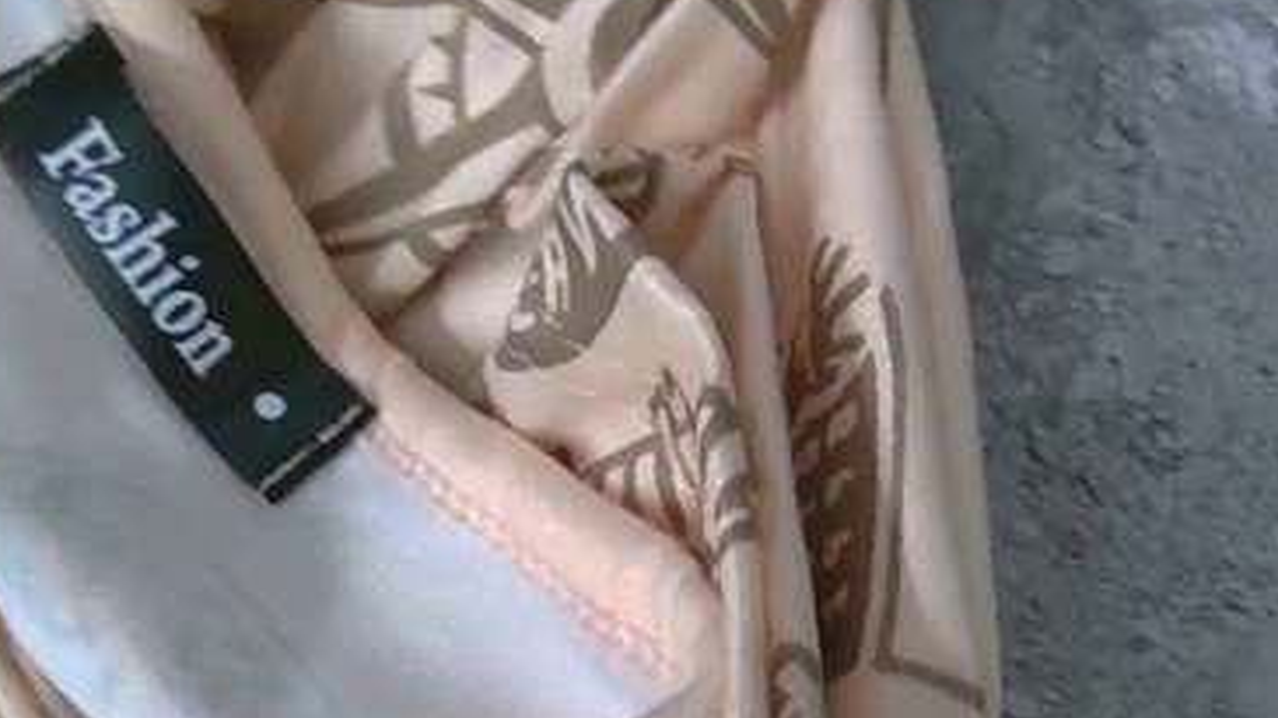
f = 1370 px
Do you know how wide the small dark label is?
1.5 centimeters
What depth does the camera see the small dark label at?
13.5 centimeters
